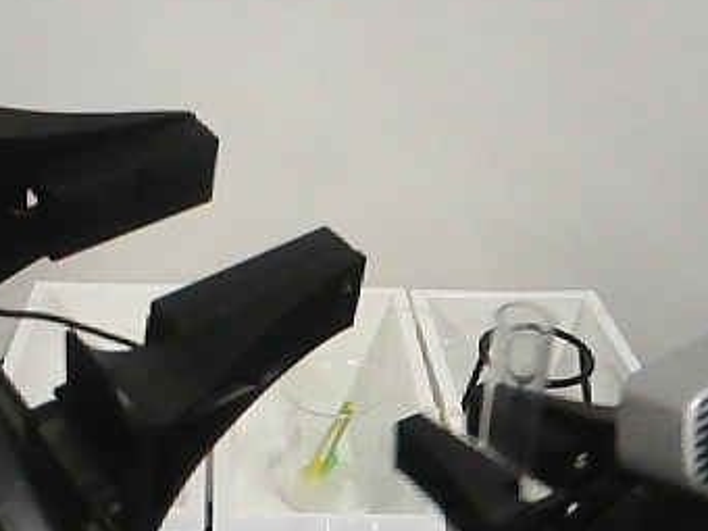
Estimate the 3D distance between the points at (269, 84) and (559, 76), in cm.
24.0
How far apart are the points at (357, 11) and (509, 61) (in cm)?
13.2
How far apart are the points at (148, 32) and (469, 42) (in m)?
0.262
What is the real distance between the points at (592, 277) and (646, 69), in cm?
19.2
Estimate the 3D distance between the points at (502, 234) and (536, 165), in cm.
6.7
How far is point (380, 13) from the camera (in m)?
0.827
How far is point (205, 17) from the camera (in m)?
0.833
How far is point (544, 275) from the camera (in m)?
0.920
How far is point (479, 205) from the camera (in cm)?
89.2
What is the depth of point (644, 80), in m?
0.853
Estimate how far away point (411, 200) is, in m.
0.892
